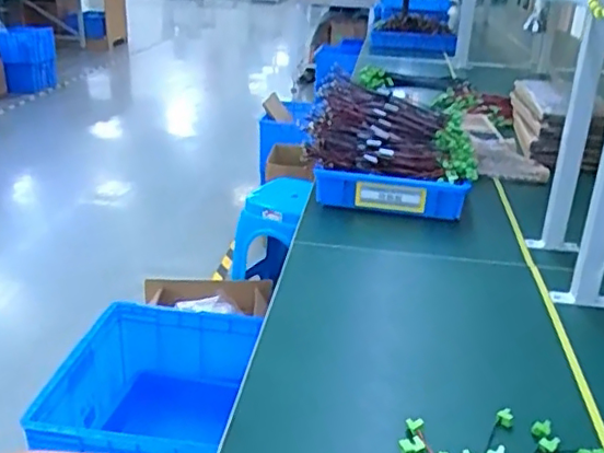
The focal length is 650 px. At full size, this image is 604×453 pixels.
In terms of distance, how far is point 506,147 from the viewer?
5.108 feet

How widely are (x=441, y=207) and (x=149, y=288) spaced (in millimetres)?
912

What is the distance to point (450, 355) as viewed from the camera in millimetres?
1143

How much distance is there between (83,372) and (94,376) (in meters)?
0.032

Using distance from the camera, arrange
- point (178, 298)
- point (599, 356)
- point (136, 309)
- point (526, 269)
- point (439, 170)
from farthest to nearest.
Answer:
point (178, 298) → point (136, 309) → point (439, 170) → point (526, 269) → point (599, 356)

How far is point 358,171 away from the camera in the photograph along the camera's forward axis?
49.61 inches

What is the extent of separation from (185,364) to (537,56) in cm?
205.1

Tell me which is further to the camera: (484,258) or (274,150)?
(274,150)

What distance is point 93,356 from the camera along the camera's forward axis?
1.262 metres

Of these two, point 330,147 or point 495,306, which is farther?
point 330,147

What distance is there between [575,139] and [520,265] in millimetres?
221

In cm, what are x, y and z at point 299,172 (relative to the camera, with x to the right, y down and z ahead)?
(-1.0, -19.6, 233.4)

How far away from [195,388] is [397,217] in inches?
22.68

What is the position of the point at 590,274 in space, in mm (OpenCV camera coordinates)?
(412, 68, 923)

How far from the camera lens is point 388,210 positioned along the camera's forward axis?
1.246 metres

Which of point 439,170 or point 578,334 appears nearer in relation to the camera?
point 578,334

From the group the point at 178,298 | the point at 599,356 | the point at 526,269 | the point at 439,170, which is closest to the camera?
the point at 599,356

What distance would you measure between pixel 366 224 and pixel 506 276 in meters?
0.295

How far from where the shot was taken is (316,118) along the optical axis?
1307 millimetres

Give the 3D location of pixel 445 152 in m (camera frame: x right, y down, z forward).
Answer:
(0.285, -0.146, 1.279)

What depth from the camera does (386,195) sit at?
1.229 m

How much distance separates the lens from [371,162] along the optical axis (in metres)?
1.253

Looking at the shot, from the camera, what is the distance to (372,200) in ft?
4.058
